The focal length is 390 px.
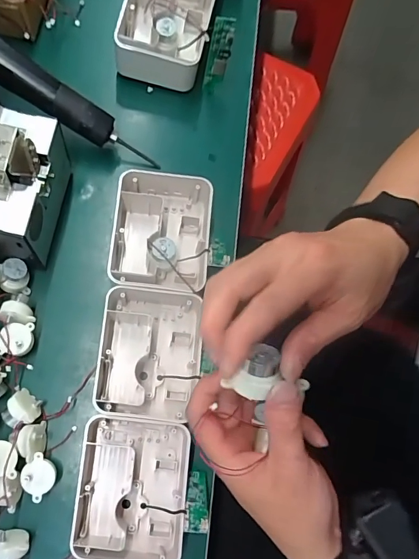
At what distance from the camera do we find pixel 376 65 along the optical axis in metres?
1.491

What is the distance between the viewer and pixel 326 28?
1.154 m

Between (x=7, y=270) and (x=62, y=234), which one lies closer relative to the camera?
(x=7, y=270)

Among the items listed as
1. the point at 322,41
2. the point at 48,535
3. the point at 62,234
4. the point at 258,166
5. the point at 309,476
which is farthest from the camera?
the point at 322,41

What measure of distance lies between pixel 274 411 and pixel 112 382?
201mm

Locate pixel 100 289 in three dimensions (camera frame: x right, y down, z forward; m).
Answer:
(-0.122, 0.015, 0.420)

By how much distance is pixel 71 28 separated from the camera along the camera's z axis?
518 mm

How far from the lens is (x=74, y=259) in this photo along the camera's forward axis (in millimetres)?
426

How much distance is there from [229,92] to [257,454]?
1.416ft

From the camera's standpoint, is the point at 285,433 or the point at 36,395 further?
the point at 36,395

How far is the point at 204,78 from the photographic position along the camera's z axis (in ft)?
1.698

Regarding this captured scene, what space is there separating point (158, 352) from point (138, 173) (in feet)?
0.620

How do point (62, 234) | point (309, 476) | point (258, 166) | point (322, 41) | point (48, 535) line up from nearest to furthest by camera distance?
point (309, 476) < point (48, 535) < point (62, 234) < point (258, 166) < point (322, 41)

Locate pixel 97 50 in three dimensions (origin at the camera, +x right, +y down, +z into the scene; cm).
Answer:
(-15.1, -28.3, 54.9)

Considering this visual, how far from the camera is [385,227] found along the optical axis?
296 mm

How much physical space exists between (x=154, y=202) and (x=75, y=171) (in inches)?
4.10

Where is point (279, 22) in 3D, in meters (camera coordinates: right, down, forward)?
(0.206, -0.814, 1.535)

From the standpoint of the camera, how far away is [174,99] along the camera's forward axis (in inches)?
20.55

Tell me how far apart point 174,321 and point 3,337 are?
6.90 inches

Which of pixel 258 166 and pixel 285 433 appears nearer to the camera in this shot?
pixel 285 433

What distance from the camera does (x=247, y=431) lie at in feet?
0.932

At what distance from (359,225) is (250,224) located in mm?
545

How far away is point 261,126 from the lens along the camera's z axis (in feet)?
2.764
